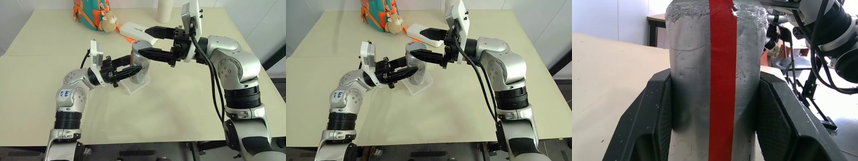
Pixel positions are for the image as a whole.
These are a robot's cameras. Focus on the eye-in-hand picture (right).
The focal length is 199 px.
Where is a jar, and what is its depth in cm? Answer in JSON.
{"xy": [713, 92], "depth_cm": 7.3}
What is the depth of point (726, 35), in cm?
6.9
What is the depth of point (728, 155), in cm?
7.8
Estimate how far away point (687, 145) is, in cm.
8.1
